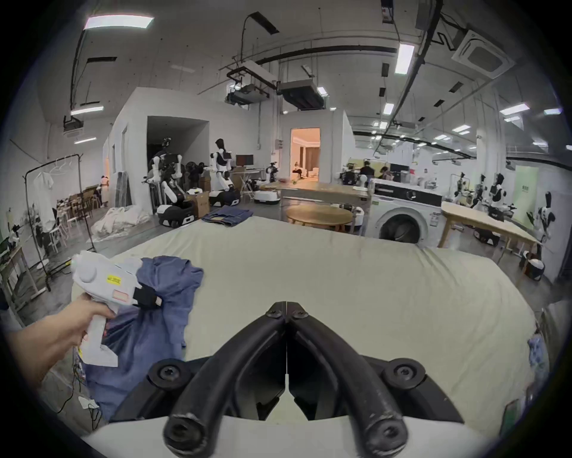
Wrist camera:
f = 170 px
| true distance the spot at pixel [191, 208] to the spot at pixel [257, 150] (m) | 4.139 |
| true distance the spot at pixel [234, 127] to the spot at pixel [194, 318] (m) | 5.838 |
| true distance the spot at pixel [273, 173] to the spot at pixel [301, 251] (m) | 3.312 |
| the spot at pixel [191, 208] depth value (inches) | 100.8 |
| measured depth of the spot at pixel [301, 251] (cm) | 70.6 |
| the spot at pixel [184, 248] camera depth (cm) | 65.5 |
